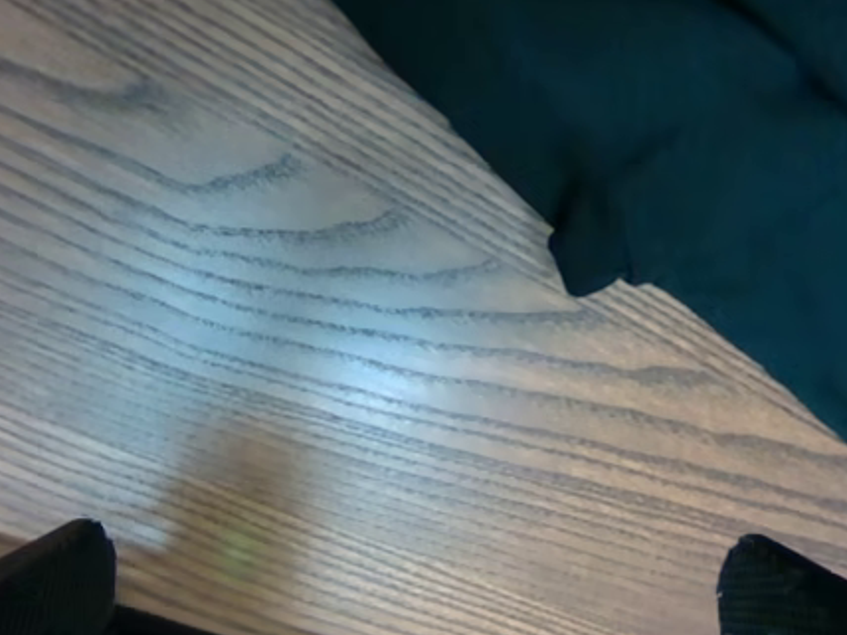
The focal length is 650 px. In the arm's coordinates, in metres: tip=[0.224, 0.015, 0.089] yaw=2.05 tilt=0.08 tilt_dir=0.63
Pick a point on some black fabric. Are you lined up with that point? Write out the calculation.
Black fabric: pixel (764, 131)
Where the gripper would land: (415, 268)
Offset right in the image ~ 0.089 m
Offset up in the image ~ 0.039 m
Image right, in the arm's axes = (cos(yaw), sin(yaw)) = (cos(2.05), sin(2.05)) = (-0.461, 0.887)
Image up, in the arm's axes = (-sin(yaw), cos(yaw)) = (-0.887, -0.461)
Move = offset right * image right + offset up * image up = 0.089 * (-0.461, 0.887) + 0.039 * (-0.887, -0.461) = (-0.076, 0.061) m
Goal = tip + move = (0.224, 0.015) + (-0.076, 0.061) = (0.148, 0.076) m
Distance to move = sqrt((-0.076)**2 + 0.061**2) = 0.097 m
Lined up (within 0.02 m)? 0.097 >= 0.02, so no
